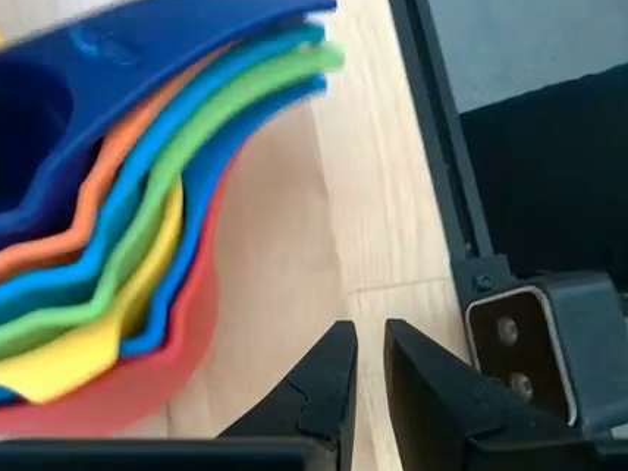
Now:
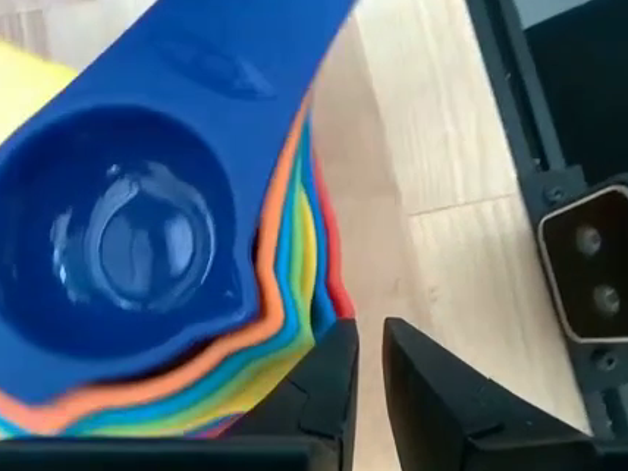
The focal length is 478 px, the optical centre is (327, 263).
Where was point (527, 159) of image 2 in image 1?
[460, 245]
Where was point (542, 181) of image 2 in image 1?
[472, 267]
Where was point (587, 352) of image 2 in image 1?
hidden
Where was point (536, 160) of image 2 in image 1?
[467, 246]
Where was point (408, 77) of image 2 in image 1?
[356, 161]
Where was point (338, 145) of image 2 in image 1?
[286, 220]
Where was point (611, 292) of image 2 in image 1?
[525, 380]
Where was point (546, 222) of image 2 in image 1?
[473, 308]
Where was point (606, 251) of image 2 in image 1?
[522, 343]
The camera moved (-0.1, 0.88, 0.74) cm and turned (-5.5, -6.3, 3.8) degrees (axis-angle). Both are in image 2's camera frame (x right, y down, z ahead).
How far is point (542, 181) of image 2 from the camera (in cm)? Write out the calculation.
Match in image 1: (472, 267)
Lens distortion: small
With the camera's turn undone = (472, 267) rotated by (5.5, 6.3, -3.8) degrees = (531, 208)
Shift in y = 208 − 181 = 27 px
Pixels from centre = 208 − 263 = -55 px
Depth = (focal length × move down − pixels from centre × move ahead) / shift = (478 × 0.88 − (-55) × 0.74) / 27 = (420.64 − (-40.7)) / 27 = 461.34 / 27 = 17.1 cm
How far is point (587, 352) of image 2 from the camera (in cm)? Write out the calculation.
Match in image 1: hidden, so can't triangulate
Depth by eye ≈ 14.8 cm
